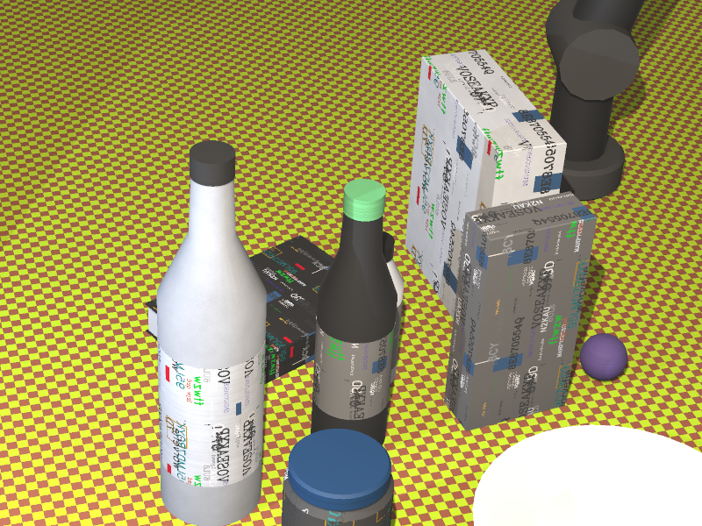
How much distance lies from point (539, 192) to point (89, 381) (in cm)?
39.9

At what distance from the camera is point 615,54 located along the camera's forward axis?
147.7 cm

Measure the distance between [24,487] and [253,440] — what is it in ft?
0.61

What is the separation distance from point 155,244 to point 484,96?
0.35 m

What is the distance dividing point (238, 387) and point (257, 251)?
37.7 centimetres

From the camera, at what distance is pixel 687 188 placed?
159.4 cm

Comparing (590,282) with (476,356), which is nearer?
(476,356)

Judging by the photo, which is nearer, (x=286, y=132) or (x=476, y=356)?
(x=476, y=356)

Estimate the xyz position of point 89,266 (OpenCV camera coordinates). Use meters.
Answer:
(-0.237, 0.003, 1.430)

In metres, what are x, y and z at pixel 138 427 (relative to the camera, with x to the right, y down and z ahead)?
(-0.169, 0.131, 1.255)

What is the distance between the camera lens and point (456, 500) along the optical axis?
120.6cm

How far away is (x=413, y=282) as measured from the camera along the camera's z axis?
4.712 feet

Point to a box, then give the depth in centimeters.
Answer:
(471,158), 129.7 centimeters

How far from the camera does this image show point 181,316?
3.493ft

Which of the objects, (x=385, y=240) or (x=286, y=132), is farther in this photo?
(x=286, y=132)

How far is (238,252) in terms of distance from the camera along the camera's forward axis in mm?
1063

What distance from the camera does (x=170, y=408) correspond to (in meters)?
1.12

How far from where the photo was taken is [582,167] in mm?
1551
